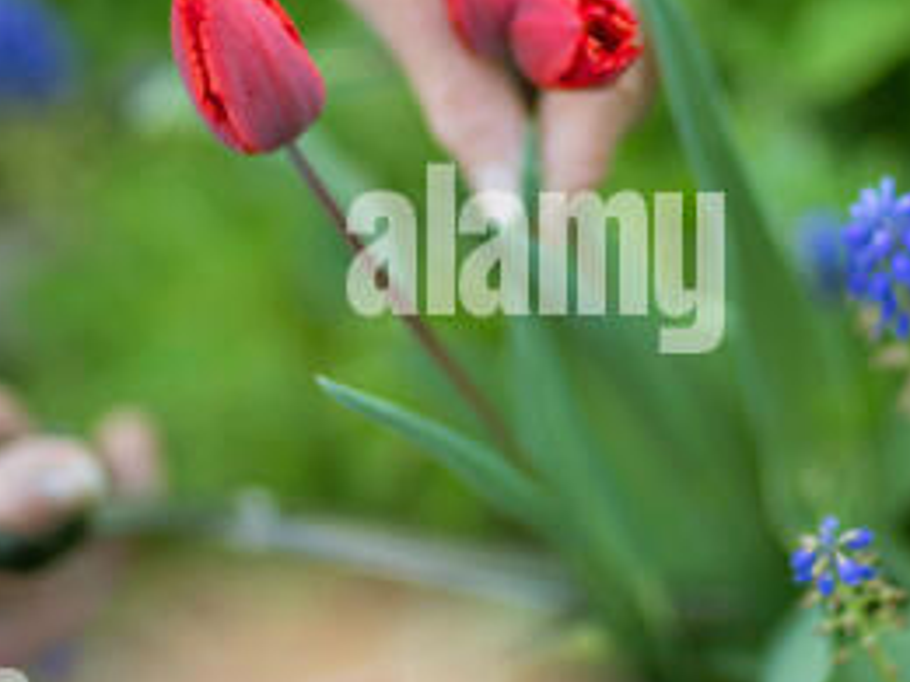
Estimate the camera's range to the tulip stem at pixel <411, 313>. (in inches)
Approximately 30 in
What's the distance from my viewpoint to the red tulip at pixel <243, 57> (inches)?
Approximately 26 in
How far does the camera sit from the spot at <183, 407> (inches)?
Approximately 45 in
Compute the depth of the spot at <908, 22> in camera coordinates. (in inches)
Approximately 41 in
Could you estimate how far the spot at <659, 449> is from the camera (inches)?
Approximately 33 in
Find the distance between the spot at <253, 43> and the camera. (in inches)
Approximately 26 in
